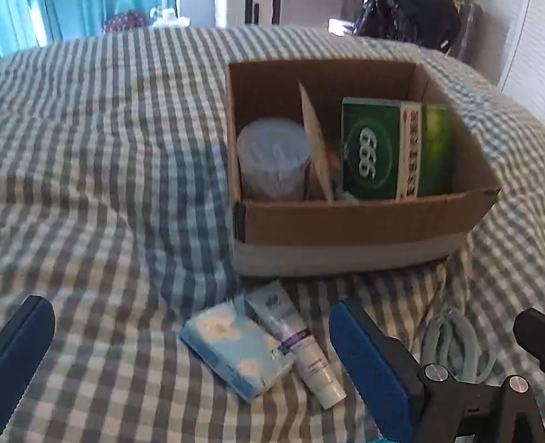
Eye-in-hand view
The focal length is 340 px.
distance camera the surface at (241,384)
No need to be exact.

8 inches.

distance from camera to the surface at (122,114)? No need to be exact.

15 inches.

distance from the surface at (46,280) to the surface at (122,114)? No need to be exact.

10 inches.

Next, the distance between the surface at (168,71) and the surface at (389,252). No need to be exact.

15 inches.

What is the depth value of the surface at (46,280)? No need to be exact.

8 inches.

